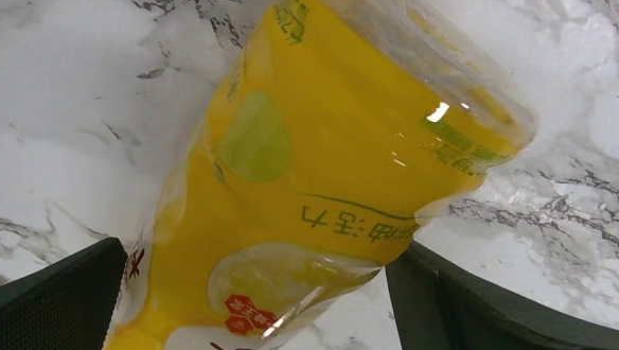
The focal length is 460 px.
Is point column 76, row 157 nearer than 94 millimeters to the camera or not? No
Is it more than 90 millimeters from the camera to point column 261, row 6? Yes
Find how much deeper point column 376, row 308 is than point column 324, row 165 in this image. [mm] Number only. 102
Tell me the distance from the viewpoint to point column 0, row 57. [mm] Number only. 153
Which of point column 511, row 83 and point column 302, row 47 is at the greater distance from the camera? point column 511, row 83
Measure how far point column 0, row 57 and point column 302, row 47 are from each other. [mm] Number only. 120
